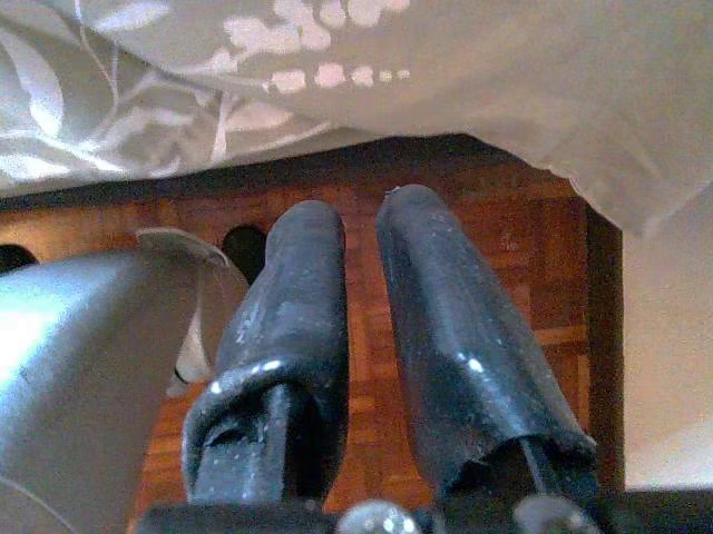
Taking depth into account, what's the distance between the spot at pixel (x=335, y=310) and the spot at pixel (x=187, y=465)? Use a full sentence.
The real-world distance between the spot at pixel (x=335, y=310) and the spot at pixel (x=187, y=465) is approximately 3.1cm.
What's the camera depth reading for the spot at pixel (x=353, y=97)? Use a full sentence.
The estimated depth of the spot at pixel (x=353, y=97) from the camera is 20.8cm.
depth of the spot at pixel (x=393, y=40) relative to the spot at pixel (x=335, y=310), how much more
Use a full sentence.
The additional distance from the camera to the spot at pixel (x=393, y=40), beyond the spot at pixel (x=335, y=310), is 12.4cm.
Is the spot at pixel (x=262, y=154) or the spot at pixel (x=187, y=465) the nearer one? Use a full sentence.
The spot at pixel (x=262, y=154) and the spot at pixel (x=187, y=465) differ in depth, and the closer of them is the spot at pixel (x=187, y=465).
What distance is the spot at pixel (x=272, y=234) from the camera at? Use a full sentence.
From the lens, the spot at pixel (x=272, y=234) is about 8.5cm away.
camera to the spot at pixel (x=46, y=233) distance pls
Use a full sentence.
The picture puts the spot at pixel (x=46, y=233) at a depth of 64.3cm.
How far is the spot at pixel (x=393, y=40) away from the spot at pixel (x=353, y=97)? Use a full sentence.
Taking depth into account, the spot at pixel (x=393, y=40) and the spot at pixel (x=353, y=97) are 3.2cm apart.
